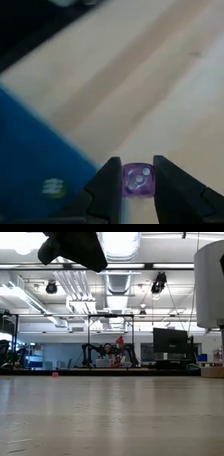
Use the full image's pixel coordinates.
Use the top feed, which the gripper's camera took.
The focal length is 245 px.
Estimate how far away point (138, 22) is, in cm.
29.5
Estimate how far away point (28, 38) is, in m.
0.270
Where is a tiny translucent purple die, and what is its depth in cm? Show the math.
Position in the image: (137, 180)
Endpoints: (138, 162), (138, 197)
Span in pixels = 197 − 162 = 35 px
True span ≈ 1.4 cm
Distance = focal length × true span / span in pixels = 245 × 1.4 / 35 = 9.8 cm
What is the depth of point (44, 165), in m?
0.207
